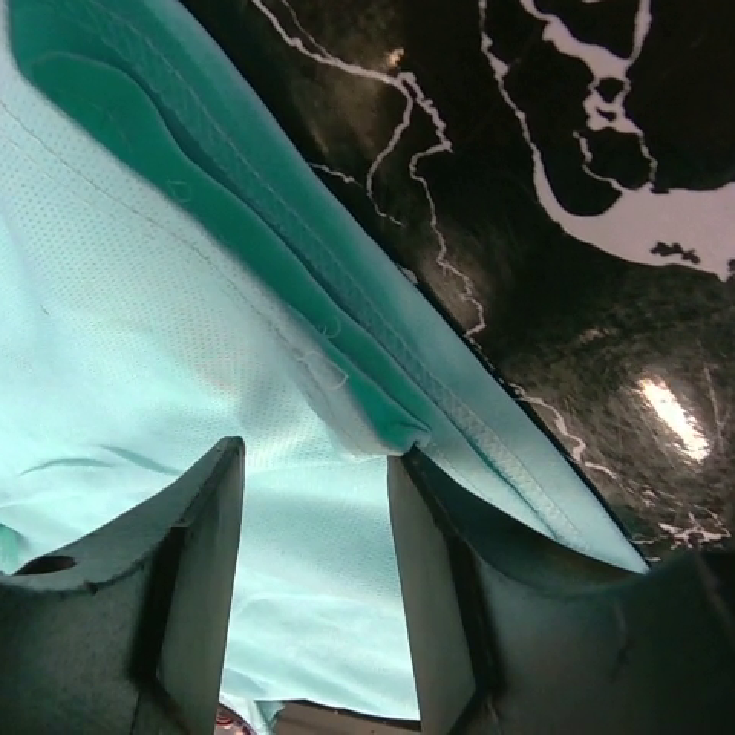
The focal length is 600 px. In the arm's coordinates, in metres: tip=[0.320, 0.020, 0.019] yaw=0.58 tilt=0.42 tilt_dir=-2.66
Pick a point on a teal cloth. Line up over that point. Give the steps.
Teal cloth: pixel (123, 282)
Where the gripper would land: (319, 442)
Gap right in the picture ≈ -0.045 m
Gap up in the picture ≈ 0.040 m
Picture right, in the arm's axes = (cos(yaw), sin(yaw)) = (cos(0.58), sin(0.58)) = (0.836, 0.548)
Picture up, in the arm's axes = (-sin(yaw), cos(yaw)) = (-0.548, 0.836)
Move = gap right * picture right + gap up * picture up = -0.045 * (0.836, 0.548) + 0.040 * (-0.548, 0.836) = (-0.060, 0.009) m
Goal = tip + move = (0.320, 0.020) + (-0.060, 0.009) = (0.260, 0.029) m
Length of the move = sqrt((-0.060)^2 + 0.009^2) = 0.061 m
Already lined up (within 0.02 m)? 0.061 >= 0.02, so no
